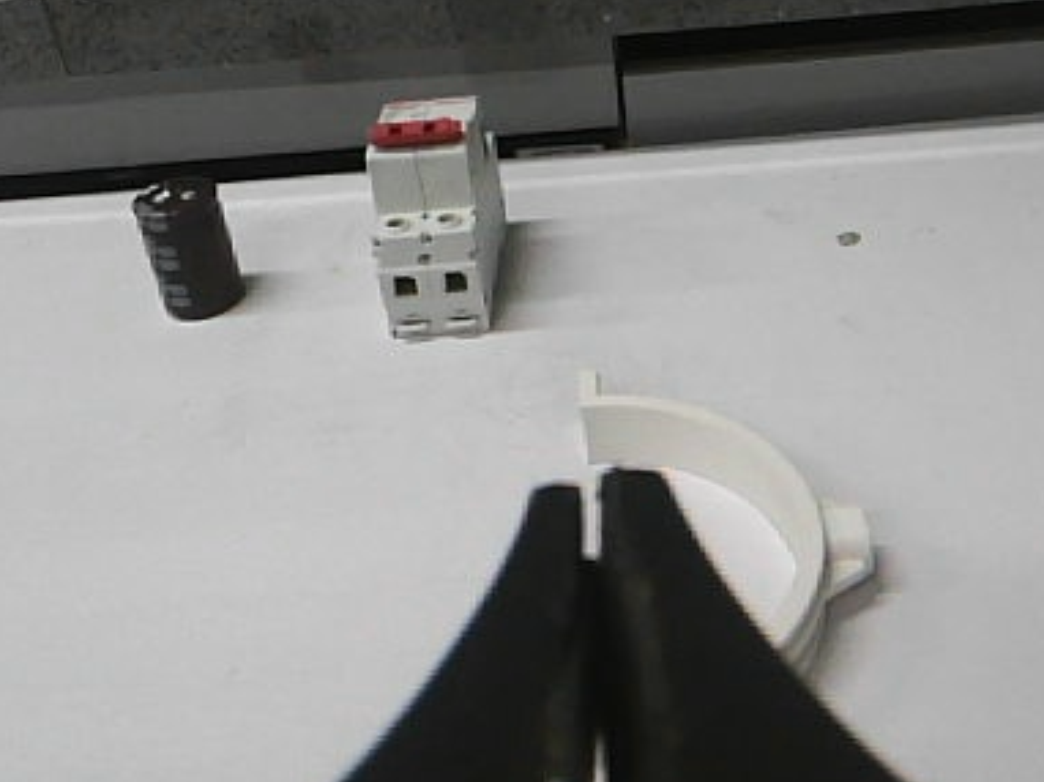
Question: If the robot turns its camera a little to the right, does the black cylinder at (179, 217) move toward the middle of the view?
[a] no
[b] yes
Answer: a

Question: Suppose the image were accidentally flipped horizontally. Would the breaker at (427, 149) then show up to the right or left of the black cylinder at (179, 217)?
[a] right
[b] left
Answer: b

